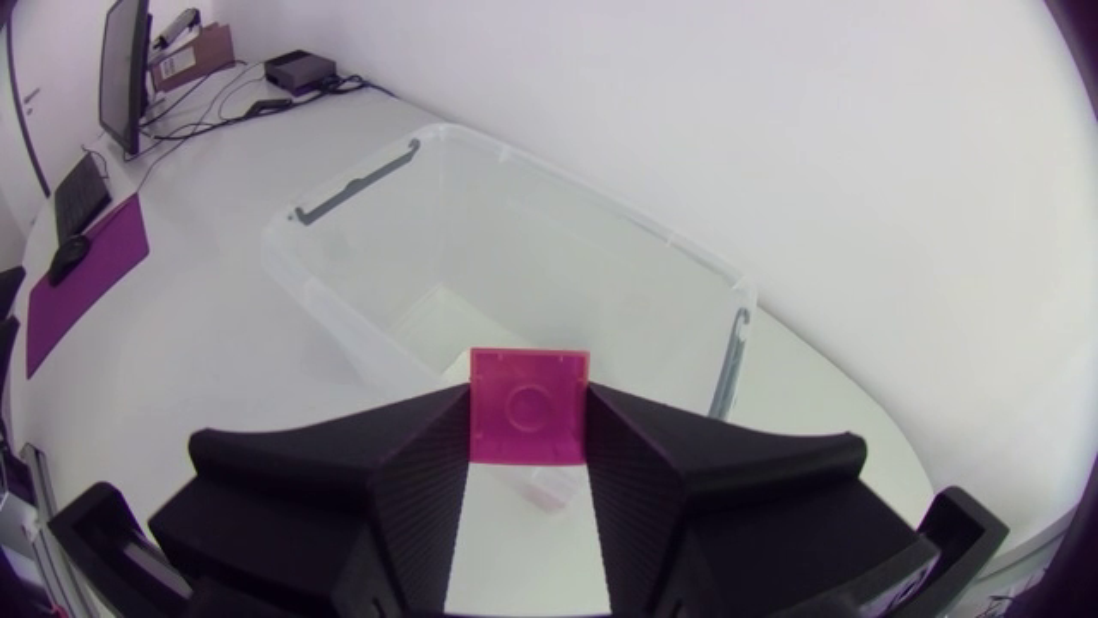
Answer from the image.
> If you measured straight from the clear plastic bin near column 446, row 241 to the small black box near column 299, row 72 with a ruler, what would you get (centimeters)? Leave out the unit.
69.1
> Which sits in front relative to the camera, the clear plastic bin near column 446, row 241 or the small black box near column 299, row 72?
clear plastic bin
